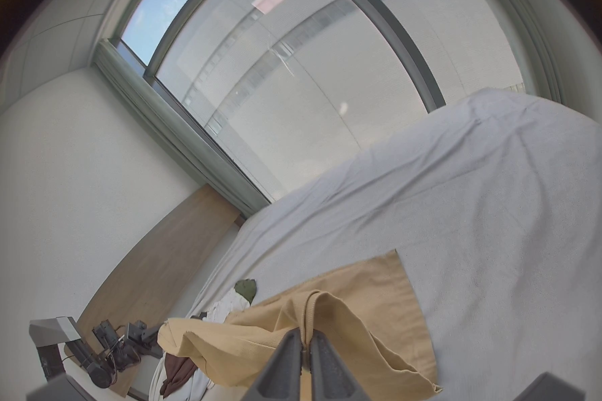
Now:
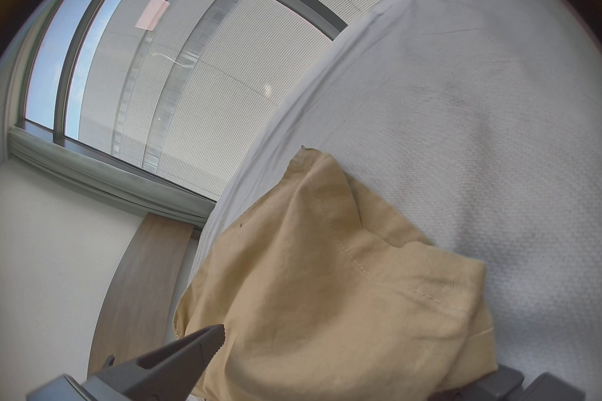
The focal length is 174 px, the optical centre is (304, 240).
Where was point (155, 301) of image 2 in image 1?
[184, 263]
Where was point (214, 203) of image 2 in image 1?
[267, 202]
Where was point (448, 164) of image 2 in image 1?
[451, 310]
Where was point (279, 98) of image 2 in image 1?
[361, 141]
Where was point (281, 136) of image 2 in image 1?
[366, 204]
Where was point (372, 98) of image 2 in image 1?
[441, 240]
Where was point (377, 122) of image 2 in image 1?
[436, 263]
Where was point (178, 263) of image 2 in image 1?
[216, 239]
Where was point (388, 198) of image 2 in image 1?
[423, 310]
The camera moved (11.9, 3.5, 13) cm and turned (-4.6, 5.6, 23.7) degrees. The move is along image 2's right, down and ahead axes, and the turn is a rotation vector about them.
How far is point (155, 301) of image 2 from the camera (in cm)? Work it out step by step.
Match in image 1: (184, 263)
Lens distortion: too large to triangulate
Estimated depth ≈ 77.5 cm
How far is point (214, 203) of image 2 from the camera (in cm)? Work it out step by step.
Match in image 1: (267, 202)
Lens distortion: too large to triangulate
Estimated depth ≈ 118.9 cm
